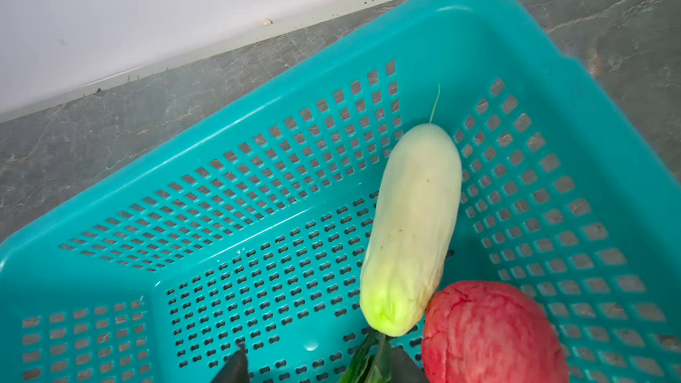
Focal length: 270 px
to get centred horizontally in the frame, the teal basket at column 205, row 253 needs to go right.
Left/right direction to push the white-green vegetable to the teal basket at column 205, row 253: left.
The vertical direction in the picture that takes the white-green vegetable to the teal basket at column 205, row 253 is down.
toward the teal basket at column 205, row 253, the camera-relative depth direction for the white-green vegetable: farther
